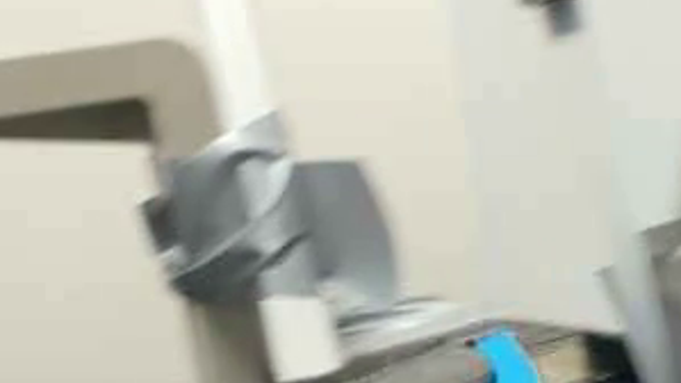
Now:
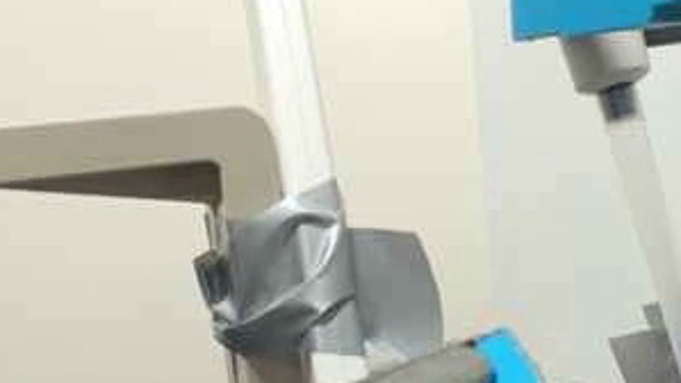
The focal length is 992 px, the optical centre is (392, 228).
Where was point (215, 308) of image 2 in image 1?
[164, 256]
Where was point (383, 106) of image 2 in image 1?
[366, 49]
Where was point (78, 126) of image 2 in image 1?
out of view
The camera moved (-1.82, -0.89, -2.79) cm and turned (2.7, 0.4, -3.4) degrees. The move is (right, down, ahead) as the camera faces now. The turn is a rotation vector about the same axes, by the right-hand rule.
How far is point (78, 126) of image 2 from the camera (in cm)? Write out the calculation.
Same point in image 1: out of view, so can't triangulate
Depth ≈ 35.3 cm
